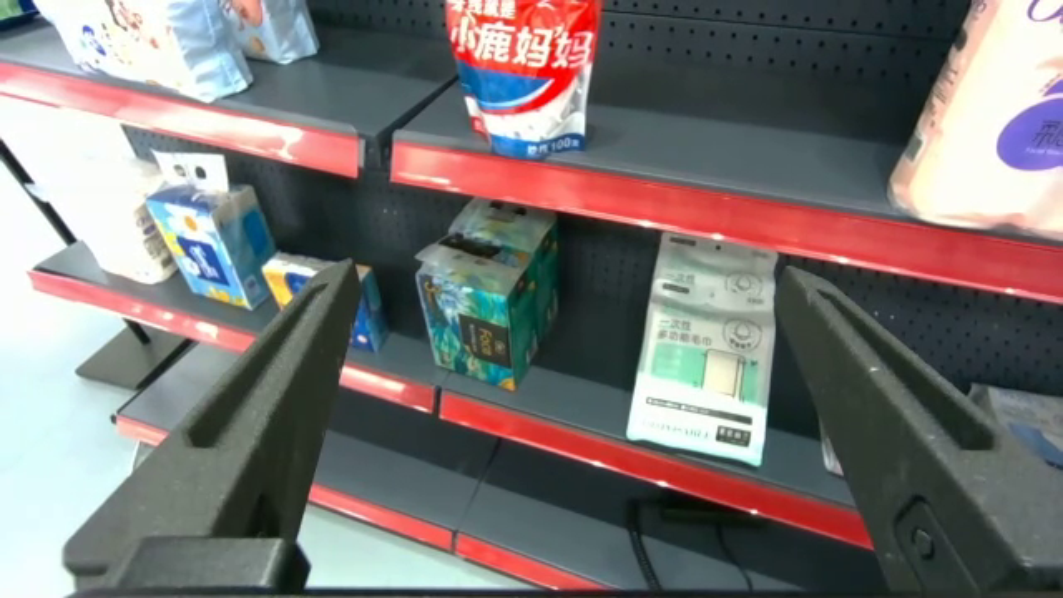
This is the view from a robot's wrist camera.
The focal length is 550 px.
Vertical direction in the photo, the teal box seen at (208, 221) to the white pack: down.
Horizontal move in the image needed to bring the teal box seen at (208, 221) to the white pack: right.
